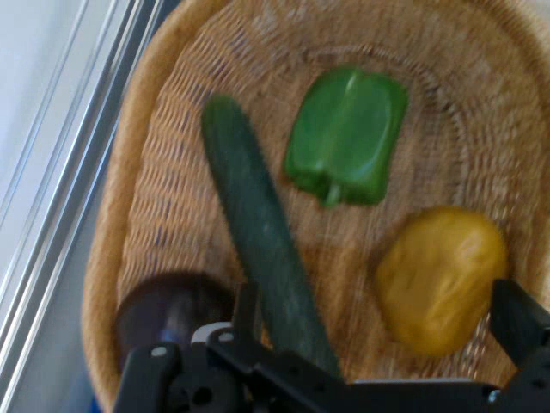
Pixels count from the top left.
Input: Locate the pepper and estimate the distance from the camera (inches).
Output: 345,135, 11.8 in
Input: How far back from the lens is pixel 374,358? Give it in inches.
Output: 13.4 in
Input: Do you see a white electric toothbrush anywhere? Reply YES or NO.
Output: NO
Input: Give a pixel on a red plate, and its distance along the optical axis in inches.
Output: no red plate in this image
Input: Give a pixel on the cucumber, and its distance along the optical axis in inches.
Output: 262,232, 12.6 in
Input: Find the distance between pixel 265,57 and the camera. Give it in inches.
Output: 14.9 in
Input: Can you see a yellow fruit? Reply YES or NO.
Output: YES
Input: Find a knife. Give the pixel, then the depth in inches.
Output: no knife visible
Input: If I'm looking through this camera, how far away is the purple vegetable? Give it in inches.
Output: 12.1 in
